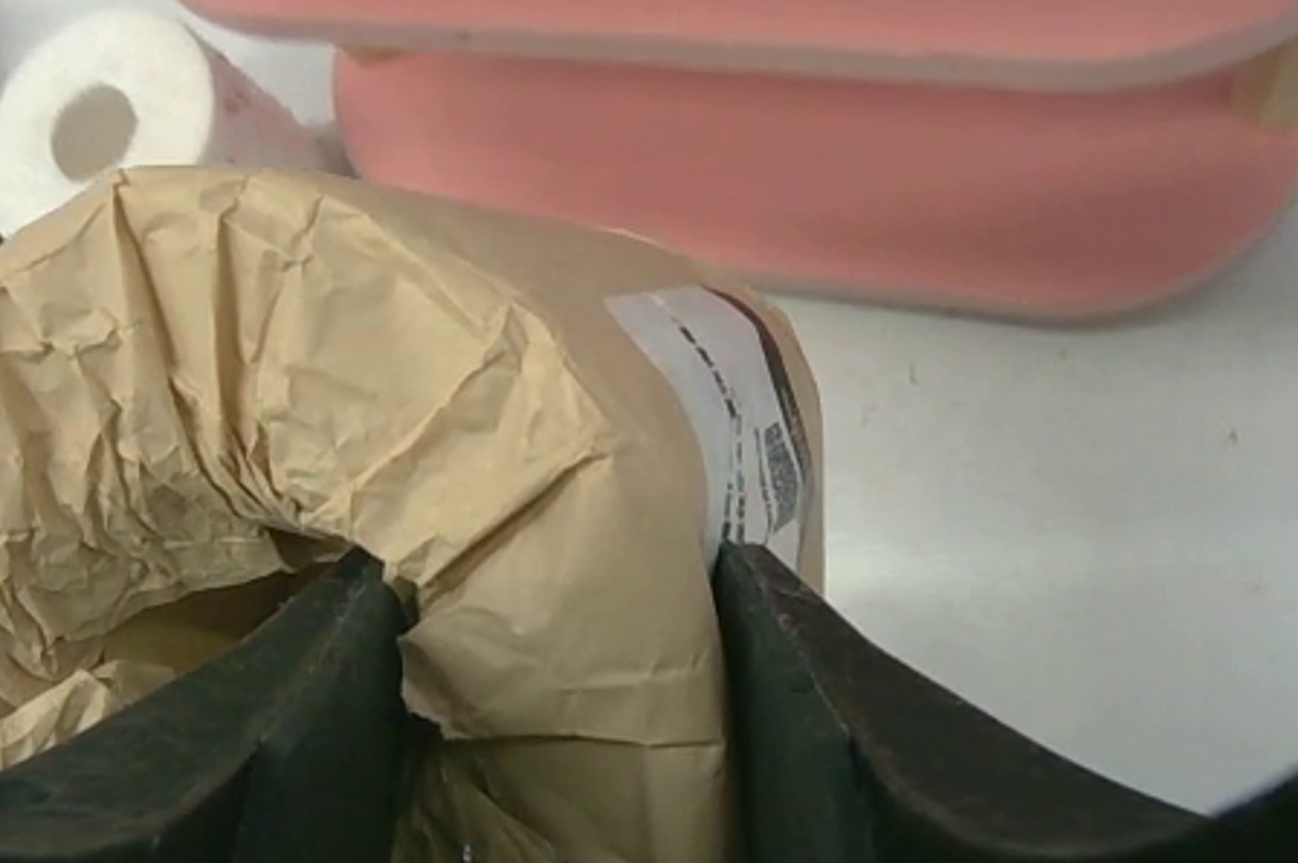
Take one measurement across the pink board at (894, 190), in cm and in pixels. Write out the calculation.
Actual size ≈ 35.5 cm
Edge pixels: (366, 175), (1287, 202)
Apparent size = √((1287 - 366)² + (202 - 175)²) = 921 px
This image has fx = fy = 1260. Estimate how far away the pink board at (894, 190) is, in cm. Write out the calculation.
Distance from the camera = focal length × actual size / apparent size = 1260 × 35.5 / 921 = 48.6 cm
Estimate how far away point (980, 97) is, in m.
0.47
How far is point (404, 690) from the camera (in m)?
0.12
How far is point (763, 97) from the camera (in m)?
0.50
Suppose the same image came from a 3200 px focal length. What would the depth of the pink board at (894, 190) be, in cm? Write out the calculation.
Distance from the camera = focal length × actual size / apparent size = 3200 × 35.5 / 921 = 123.3 cm
